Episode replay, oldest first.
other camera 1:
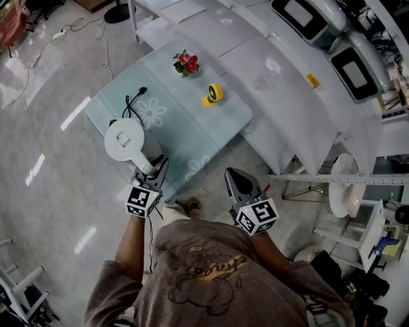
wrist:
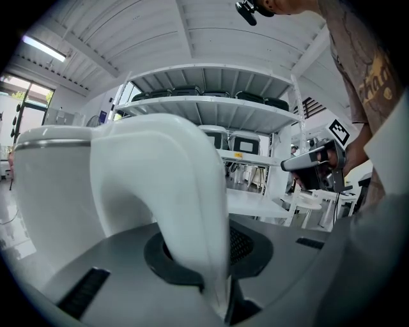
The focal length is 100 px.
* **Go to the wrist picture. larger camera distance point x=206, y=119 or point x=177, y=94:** Point x=206, y=119
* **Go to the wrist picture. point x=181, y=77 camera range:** 905 millimeters
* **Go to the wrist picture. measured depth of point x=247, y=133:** 832 millimeters
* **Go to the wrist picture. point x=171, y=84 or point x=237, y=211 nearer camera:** Point x=237, y=211
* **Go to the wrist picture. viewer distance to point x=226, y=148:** 858 millimeters
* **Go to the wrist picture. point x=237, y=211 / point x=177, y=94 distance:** 1193 millimeters
